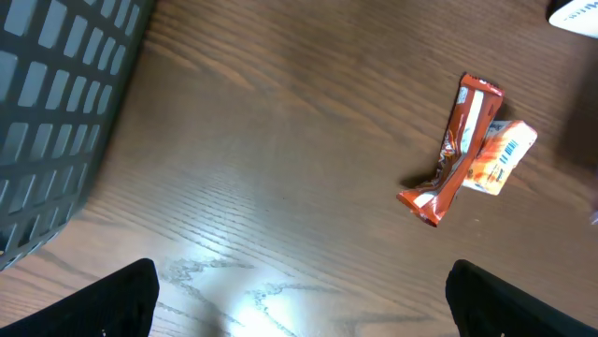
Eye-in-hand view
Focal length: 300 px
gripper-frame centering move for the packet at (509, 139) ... right by 20.5 cm, down by 3.2 cm
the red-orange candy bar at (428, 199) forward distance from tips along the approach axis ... 19.6 cm
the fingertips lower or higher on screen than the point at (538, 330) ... higher
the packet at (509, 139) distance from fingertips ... 29.4 cm
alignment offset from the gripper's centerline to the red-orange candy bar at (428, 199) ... right by 13.2 cm, down by 9.3 cm
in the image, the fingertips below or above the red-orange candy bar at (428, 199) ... below
